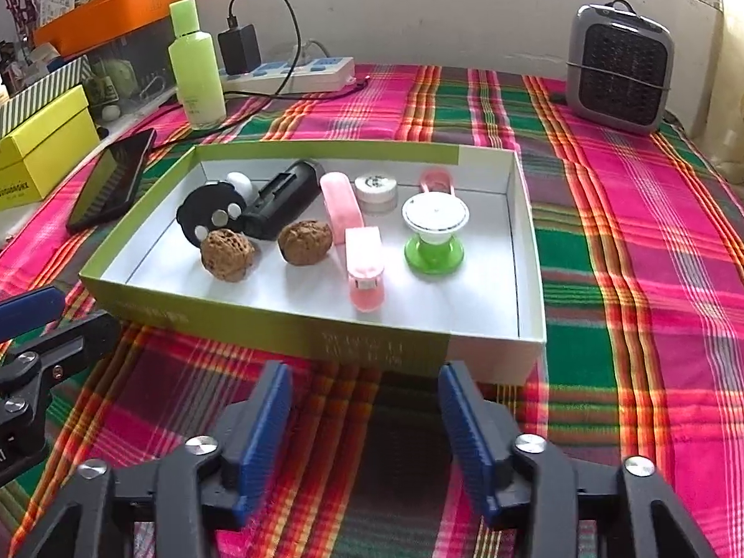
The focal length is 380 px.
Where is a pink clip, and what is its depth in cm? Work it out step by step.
Pixel: (365, 260)
Opposite edges: (362, 226), (368, 311)
Span in pixels = sqrt((368 - 362)**2 + (311 - 226)**2) = 85 px
Physical span ~ 4.5 cm
Distance from the camera = focal length * physical span / span in pixels = 380 * 4.5 / 85 = 20.1 cm
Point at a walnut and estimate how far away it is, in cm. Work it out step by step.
Pixel: (303, 243)
Opposite edges: (280, 249), (332, 236)
Span in pixels = sqrt((332 - 280)**2 + (249 - 236)**2) = 54 px
Physical span ~ 2.9 cm
Distance from the camera = focal length * physical span / span in pixels = 380 * 2.9 / 54 = 20.4 cm
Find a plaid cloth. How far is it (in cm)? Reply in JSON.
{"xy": [683, 355], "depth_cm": 14.9}
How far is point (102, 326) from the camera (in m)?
0.128
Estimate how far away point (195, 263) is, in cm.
22.9
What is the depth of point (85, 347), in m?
0.118
